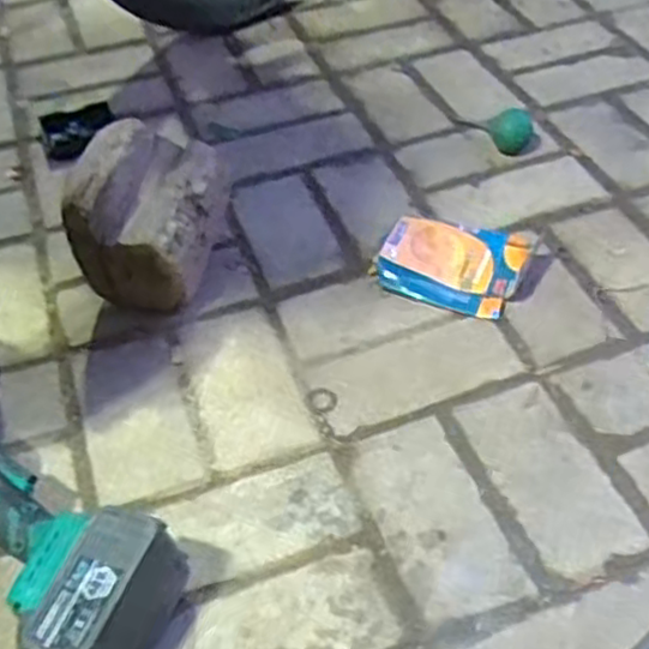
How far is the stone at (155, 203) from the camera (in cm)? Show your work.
Edges: (144, 122), (144, 311)
Real size ≈ 18.1 cm
Apparent size = 311 - 122 = 189 px
Focal length ≈ 830 px
Depth = focal length · real size / apparent size = 830 · 18.1 / 189 = 79.5 cm
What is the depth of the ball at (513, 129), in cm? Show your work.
Edges: (502, 111), (523, 152)
Real size ≈ 5.4 cm
Apparent size = √((523 - 502)² + (152 - 111)²) = 46 px
Depth = focal length · real size / apparent size = 830 · 5.4 / 46 = 97.4 cm
